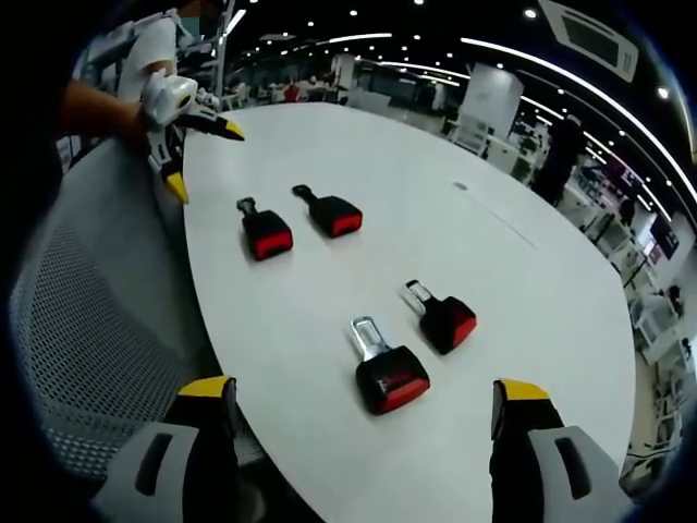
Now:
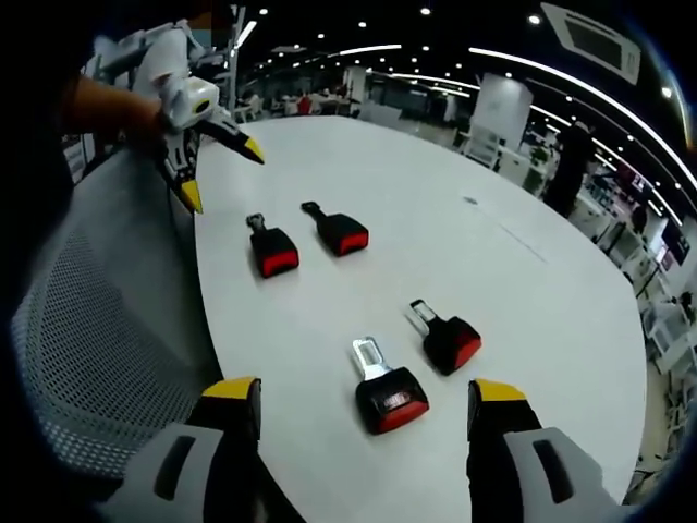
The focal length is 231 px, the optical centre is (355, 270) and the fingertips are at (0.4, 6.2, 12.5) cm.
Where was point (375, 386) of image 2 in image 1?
[375, 365]
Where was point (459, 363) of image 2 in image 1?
[456, 342]
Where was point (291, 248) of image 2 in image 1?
[284, 230]
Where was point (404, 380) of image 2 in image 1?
[404, 359]
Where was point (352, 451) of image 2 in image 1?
[353, 433]
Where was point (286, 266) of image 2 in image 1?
[280, 248]
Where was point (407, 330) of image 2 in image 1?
[404, 310]
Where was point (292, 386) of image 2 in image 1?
[289, 368]
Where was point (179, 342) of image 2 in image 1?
[171, 330]
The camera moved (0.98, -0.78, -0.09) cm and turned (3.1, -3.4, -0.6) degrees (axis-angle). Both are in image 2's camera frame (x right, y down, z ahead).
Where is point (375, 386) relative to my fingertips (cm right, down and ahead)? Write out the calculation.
Match in image 1: (375, 365)
Lens distortion: small
With the camera's turn undone = (375, 365) rotated by (-3.1, 3.4, 0.6) degrees = (388, 381)
Disparity in x = 388 - 375 = 13 px
Pixels from centre = 388 - 355 = 33 px
Depth = (focal length * move right - pixels from centre * move ahead) / disparity = (231 * 0.98 - 33 * (-0.09)) / 13 = (226.38 - (-2.97)) / 13 = 229.35 / 13 = 17.6 cm
Right of the camera ≈ 1.7 cm
Down from the camera ≈ 9.7 cm
Offset = (right, down, depth) - fingertips = (1.7, 9.7, 17.6) - (0.4, 6.2, 12.5) = (1.3, 3.5, 5.1) cm
Between the fingers? no
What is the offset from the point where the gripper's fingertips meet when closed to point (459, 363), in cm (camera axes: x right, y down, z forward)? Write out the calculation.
Match in image 1: (456, 342)
Lens distortion: too large to triangulate
Depth by eye ≈ 19.8 cm
Right of the camera ≈ 10.2 cm
Down from the camera ≈ 9.2 cm
Offset = (right, down, depth) - fingertips = (10.2, 9.2, 19.8) - (0.4, 6.2, 12.5) = (9.8, 3.0, 7.3) cm
Between the fingers? no
